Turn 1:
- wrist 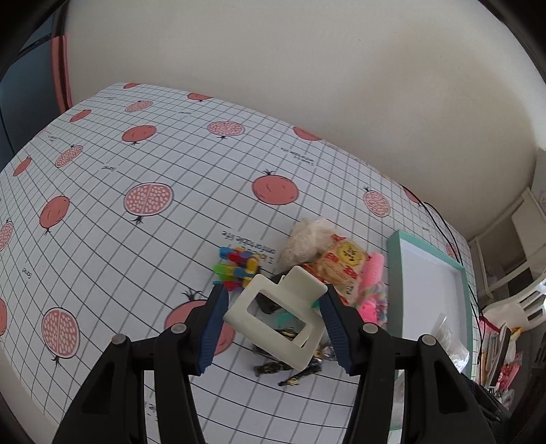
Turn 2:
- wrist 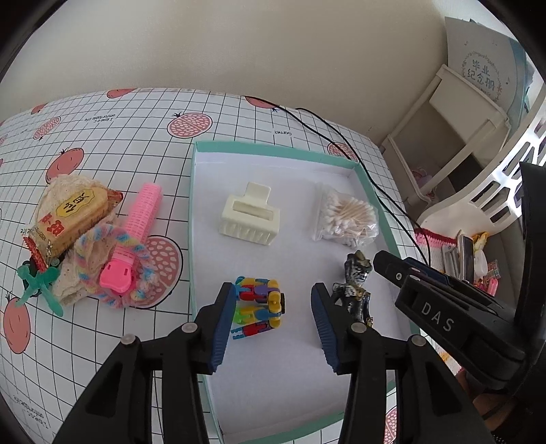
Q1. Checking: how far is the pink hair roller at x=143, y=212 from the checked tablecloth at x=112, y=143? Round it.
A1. around 0.15 meters

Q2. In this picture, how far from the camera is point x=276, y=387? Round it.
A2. around 0.15 meters

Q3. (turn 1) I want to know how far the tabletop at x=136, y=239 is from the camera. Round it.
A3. around 0.21 meters

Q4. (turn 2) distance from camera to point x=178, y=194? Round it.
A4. around 0.20 meters

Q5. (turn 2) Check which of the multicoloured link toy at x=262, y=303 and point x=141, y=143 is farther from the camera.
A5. point x=141, y=143

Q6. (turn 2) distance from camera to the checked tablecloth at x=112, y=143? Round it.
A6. around 0.20 meters

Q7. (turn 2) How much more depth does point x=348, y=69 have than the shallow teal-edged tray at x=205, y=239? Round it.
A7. around 0.14 meters

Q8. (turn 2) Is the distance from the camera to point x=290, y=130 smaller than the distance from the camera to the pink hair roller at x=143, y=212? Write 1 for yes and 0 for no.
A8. 0

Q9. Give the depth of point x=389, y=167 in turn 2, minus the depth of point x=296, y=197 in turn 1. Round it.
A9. 0.16 meters

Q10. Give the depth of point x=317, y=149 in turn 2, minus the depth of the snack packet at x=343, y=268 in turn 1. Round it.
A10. 0.13 meters

